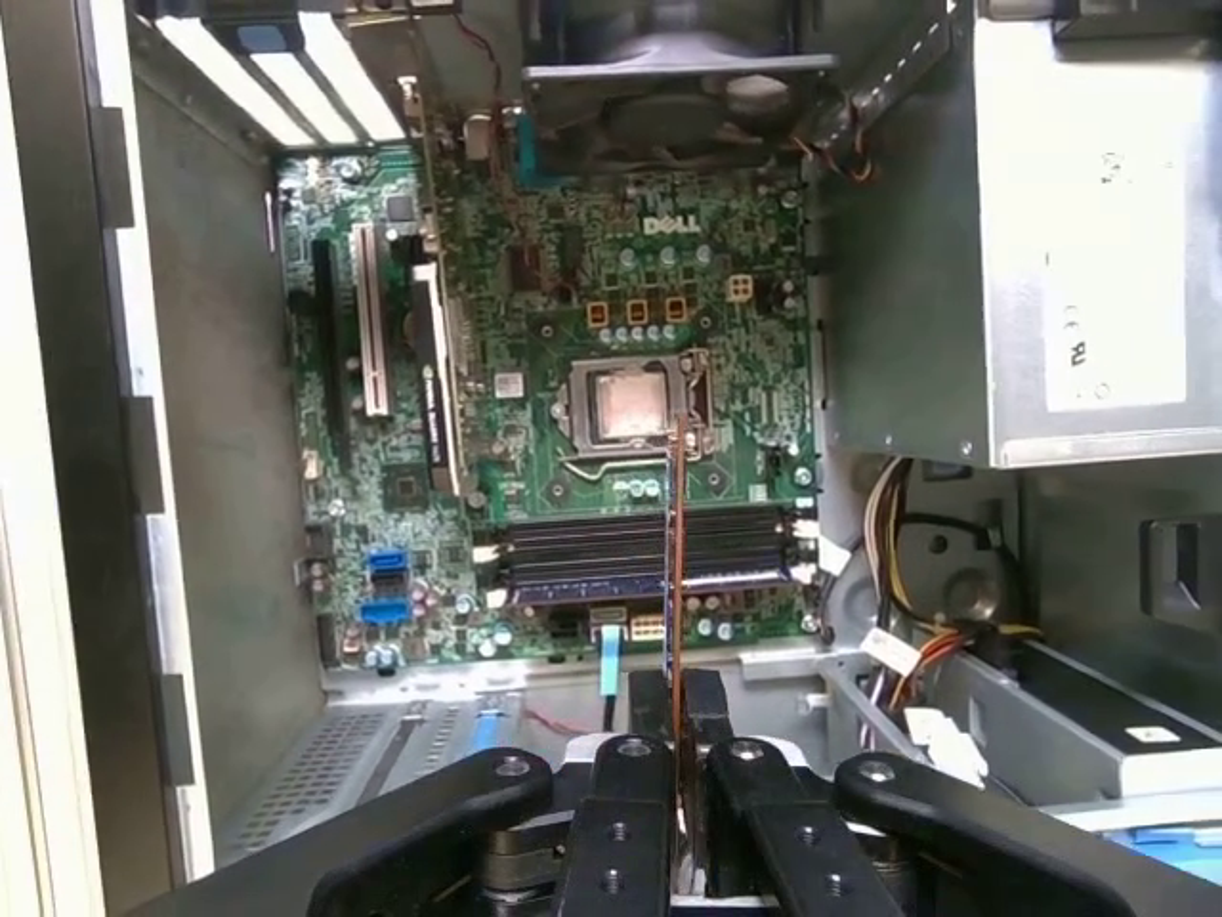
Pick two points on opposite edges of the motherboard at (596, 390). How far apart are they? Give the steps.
Physical span ≈ 24.4 cm
Edge pixels: (297, 406), (810, 379)
Apparent span = √((810 − 297)² + (406 − 379)²) = 514 px
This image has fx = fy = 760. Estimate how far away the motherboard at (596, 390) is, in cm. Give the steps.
Distance = focal length × physical span / apparent span = 760 × 24.4 / 514 = 36.1 cm
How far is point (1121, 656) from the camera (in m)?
0.299
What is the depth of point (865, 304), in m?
0.312
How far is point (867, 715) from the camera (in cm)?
30.7
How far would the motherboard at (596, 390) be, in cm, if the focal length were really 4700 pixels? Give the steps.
Distance = focal length × physical span / apparent span = 4700 × 24.4 / 514 = 223.1 cm
